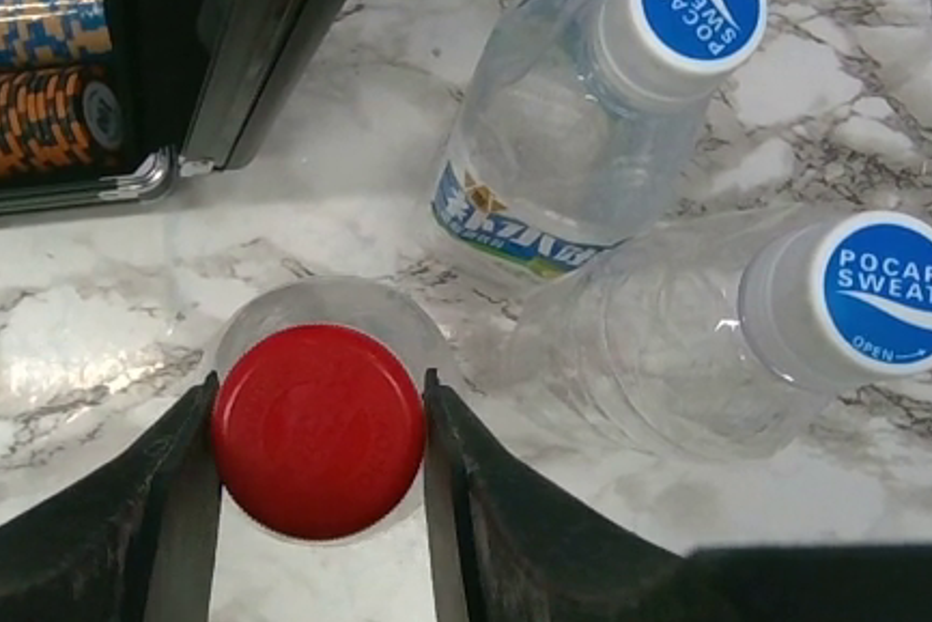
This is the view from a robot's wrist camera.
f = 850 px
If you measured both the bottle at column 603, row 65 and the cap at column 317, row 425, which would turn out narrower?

The cap.

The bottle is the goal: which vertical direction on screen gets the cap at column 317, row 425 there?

Up.

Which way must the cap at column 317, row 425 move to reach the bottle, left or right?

Right.

